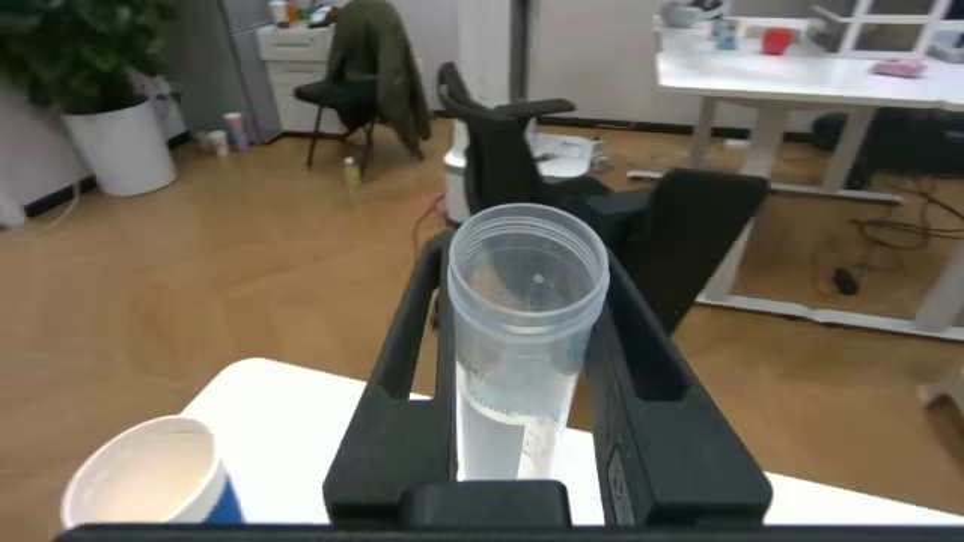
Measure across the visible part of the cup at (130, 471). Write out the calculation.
Real size ~ 8.0 cm
Endpoints: (76, 473), (225, 469)
Size in pixels = sqrt((225 - 76)**2 + (473 - 469)**2) = 149 px
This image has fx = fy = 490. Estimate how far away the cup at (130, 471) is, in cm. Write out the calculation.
Depth = focal length * real size / size in pixels = 490 * 8.0 / 149 = 26.3 cm
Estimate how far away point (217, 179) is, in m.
2.513
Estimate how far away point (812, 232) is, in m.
1.934
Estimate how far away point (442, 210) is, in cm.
218.1
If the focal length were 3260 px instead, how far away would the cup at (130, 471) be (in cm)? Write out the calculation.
Depth = focal length * real size / size in pixels = 3260 * 8.0 / 149 = 175.0 cm
